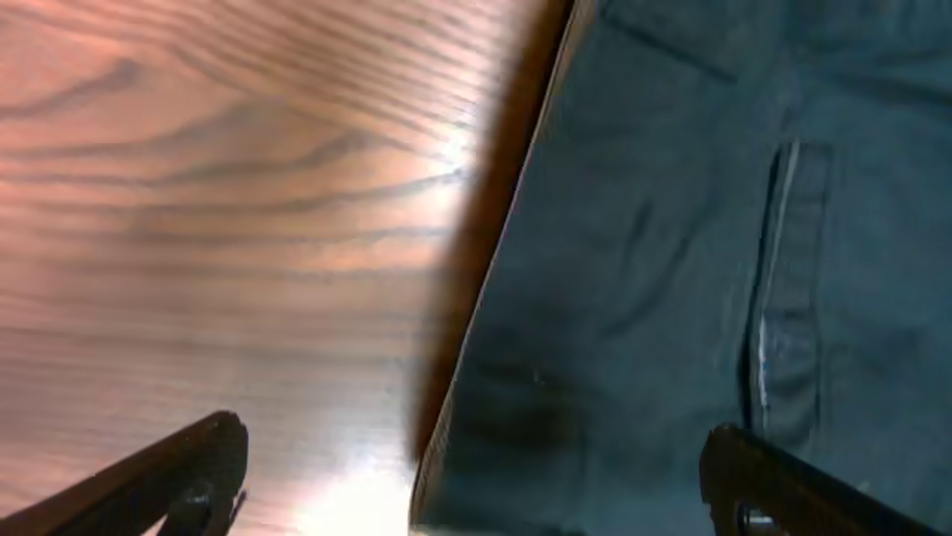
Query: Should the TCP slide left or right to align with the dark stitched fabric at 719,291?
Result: right
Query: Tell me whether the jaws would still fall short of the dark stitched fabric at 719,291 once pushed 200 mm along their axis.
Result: No.
